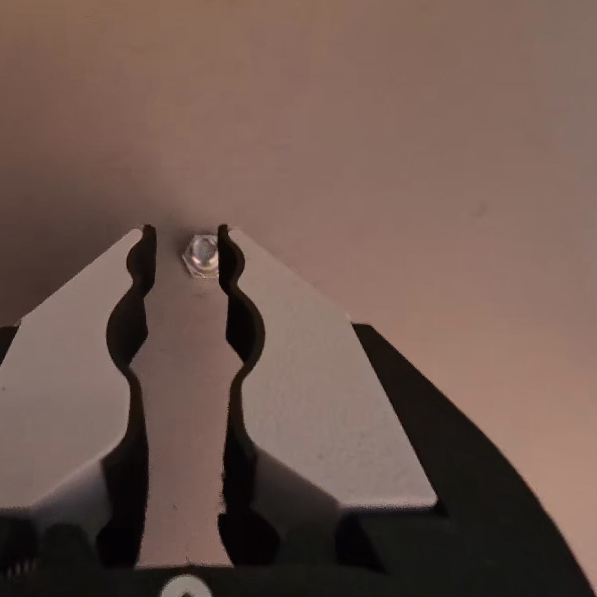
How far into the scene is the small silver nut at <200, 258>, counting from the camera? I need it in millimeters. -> 187
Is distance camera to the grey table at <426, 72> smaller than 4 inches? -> No
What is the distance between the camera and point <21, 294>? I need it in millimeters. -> 175
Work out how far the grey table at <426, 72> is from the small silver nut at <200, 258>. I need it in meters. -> 0.118
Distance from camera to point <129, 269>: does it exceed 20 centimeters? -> No
